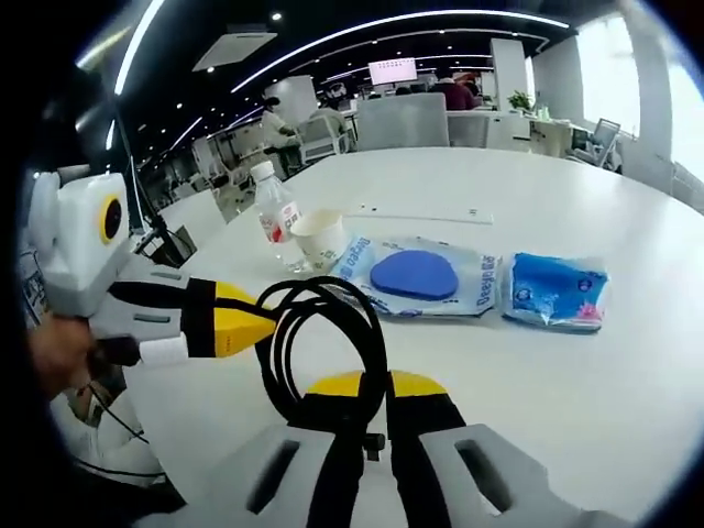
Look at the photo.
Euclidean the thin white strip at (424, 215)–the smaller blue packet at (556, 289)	28.3 centimeters.
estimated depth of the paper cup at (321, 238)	29.5 centimeters.
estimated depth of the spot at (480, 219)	38.7 centimeters.
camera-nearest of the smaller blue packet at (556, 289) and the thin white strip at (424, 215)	The smaller blue packet.
